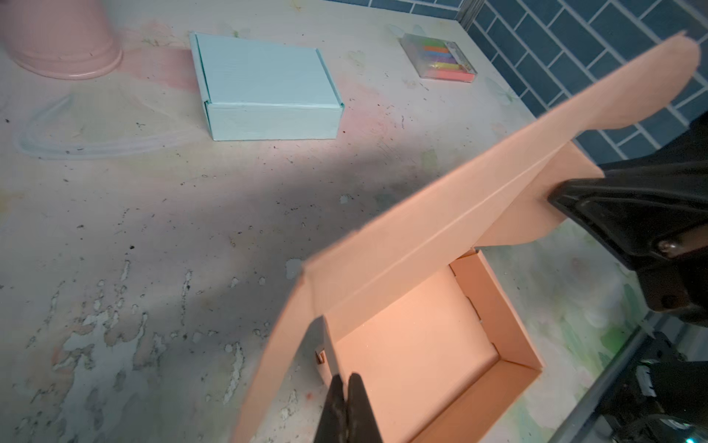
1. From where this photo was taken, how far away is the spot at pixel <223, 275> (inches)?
Approx. 8.8 in
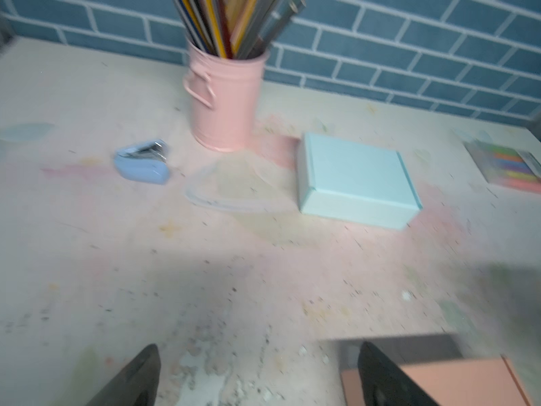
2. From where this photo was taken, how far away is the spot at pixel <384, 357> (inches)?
Approx. 3.2 in
